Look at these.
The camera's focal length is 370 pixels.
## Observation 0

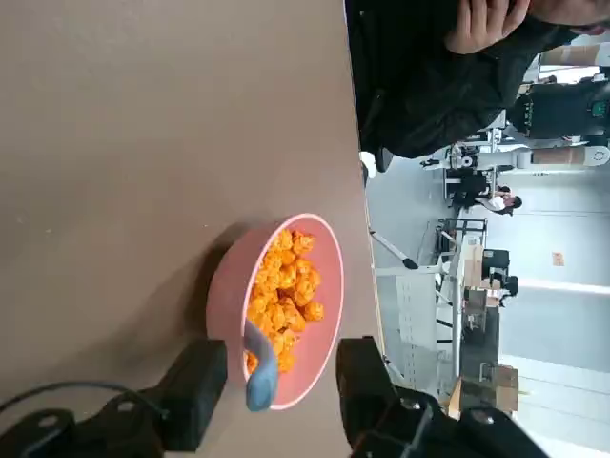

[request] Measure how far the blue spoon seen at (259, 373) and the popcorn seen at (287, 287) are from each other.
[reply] 0.14 m
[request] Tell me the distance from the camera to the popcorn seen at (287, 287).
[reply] 0.29 m
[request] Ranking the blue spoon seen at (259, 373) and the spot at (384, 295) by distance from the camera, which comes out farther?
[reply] the spot at (384, 295)
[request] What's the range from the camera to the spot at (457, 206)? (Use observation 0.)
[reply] 6.65 m
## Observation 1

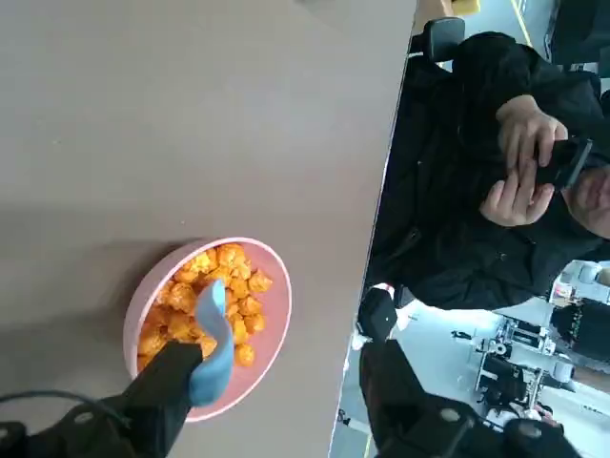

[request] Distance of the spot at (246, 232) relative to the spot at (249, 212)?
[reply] 0.02 m
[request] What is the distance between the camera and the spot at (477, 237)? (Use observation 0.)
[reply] 5.99 m
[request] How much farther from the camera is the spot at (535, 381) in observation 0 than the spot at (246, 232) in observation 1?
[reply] 4.25 m
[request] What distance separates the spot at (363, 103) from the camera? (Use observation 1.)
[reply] 0.44 m
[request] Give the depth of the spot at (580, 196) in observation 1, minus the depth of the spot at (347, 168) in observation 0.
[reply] 0.31 m
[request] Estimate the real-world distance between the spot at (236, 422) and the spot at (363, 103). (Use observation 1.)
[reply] 0.39 m
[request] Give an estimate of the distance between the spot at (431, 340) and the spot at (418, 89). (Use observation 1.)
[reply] 3.12 m
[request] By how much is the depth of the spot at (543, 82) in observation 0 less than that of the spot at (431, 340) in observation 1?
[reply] 1.73 m
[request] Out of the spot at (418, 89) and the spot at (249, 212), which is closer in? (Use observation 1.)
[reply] the spot at (249, 212)
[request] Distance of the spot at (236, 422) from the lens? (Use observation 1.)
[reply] 0.38 m
